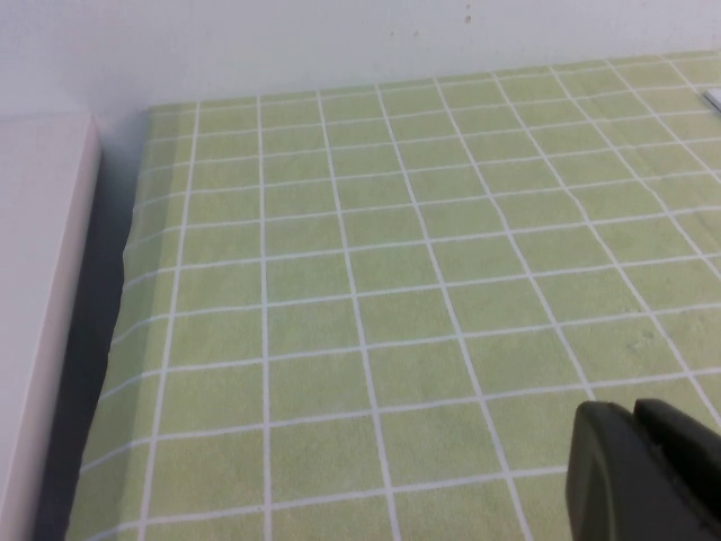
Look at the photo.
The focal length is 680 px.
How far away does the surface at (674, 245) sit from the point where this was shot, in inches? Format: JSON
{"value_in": 16.3}
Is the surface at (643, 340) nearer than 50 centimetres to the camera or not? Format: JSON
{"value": true}
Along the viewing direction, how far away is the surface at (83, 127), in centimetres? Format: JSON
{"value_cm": 57.2}
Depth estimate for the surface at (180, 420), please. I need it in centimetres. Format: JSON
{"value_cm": 33.1}
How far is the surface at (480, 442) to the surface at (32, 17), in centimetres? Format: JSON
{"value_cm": 46.6}
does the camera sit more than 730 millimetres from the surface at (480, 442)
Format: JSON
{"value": false}
